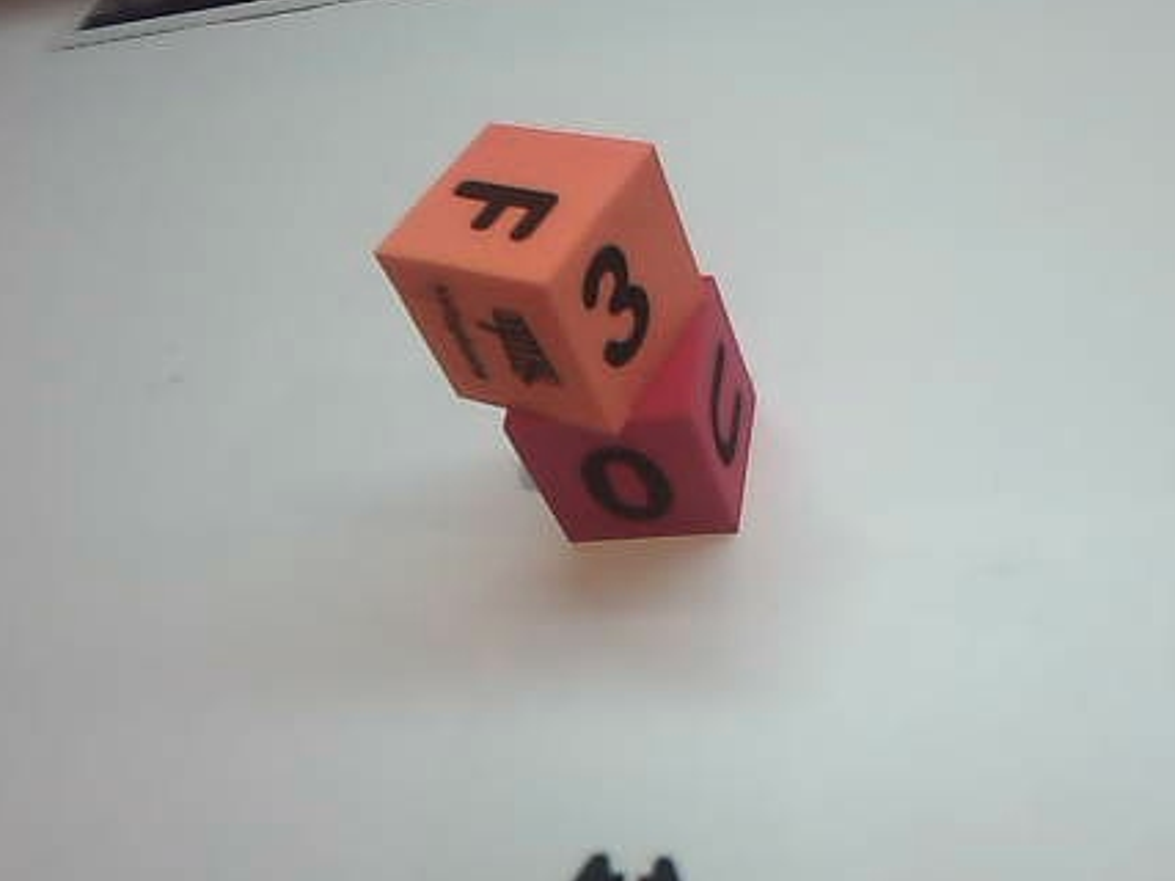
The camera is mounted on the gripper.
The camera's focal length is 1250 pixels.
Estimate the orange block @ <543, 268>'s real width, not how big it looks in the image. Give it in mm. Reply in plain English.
Width-wise, the orange block @ <543, 268> comes in at 70 mm.
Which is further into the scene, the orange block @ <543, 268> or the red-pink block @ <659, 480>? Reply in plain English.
Of the orange block @ <543, 268> and the red-pink block @ <659, 480>, the more remote from the camera is the red-pink block.
